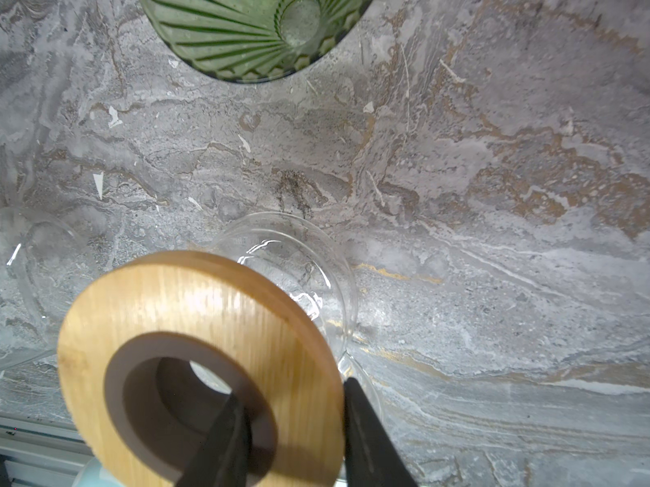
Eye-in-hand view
(1) Tell me if the spot at pixel <189, 101> is beyond 8 centimeters from the camera. Answer yes or no.
Solution: Yes.
(2) What's the depth of the spot at pixel <301, 110> in this frame in centimeters?
Solution: The camera is 16.6 centimeters from the spot at pixel <301, 110>.
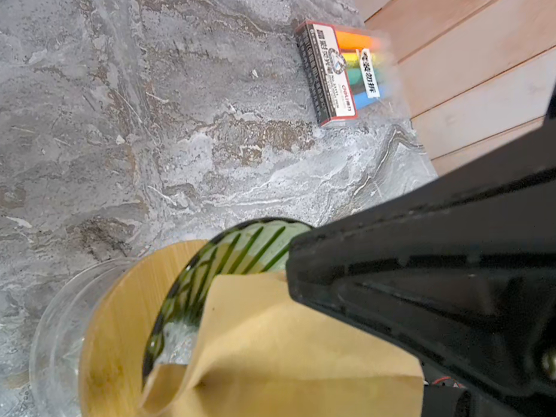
(3) Tell me if the spot at pixel <213, 208> is beyond 40 centimeters from the camera. Answer yes or no.
Solution: No.
(4) What's the depth of the spot at pixel <61, 24> in this frame in centimeters?
Solution: The camera is 26.8 centimeters from the spot at pixel <61, 24>.
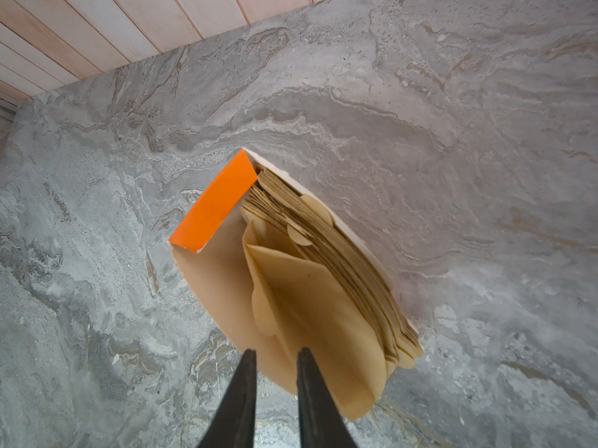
(5) Tell me if the spot at pixel <148, 17> is beyond 70 centimeters from the camera. Answer yes or no.
Solution: No.
(6) What's the depth of the spot at pixel <465, 397> in this frame in centimeters?
Solution: The camera is 16.2 centimeters from the spot at pixel <465, 397>.
